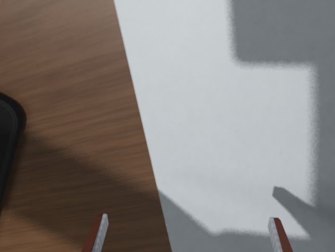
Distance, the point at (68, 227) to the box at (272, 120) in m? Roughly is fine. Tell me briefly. 0.15 m or so.
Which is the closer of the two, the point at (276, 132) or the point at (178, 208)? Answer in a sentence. The point at (276, 132) is nearer.
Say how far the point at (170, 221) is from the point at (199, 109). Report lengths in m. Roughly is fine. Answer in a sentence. My estimate is 0.06 m.
